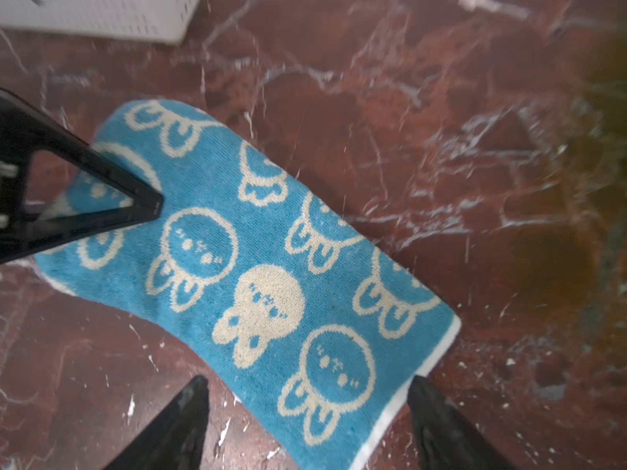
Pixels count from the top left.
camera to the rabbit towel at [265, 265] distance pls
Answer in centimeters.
18.3
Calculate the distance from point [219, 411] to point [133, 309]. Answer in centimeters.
8.9
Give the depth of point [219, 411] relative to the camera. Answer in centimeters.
18.4
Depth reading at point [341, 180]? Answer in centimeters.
22.5
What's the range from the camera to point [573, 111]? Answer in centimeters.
22.0
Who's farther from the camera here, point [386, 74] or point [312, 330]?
point [386, 74]
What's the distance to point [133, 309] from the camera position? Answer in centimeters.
17.4
